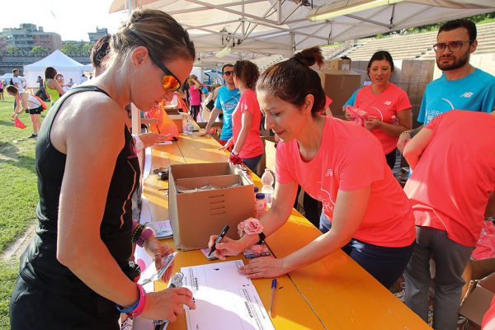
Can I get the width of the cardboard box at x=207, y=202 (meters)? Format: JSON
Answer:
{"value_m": 0.34}
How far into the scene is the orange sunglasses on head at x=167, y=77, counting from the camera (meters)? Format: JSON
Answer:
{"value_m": 1.02}
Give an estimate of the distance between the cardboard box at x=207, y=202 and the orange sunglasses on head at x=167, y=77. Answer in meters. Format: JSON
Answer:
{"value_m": 0.57}
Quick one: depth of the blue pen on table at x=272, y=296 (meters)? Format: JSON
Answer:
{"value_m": 1.24}
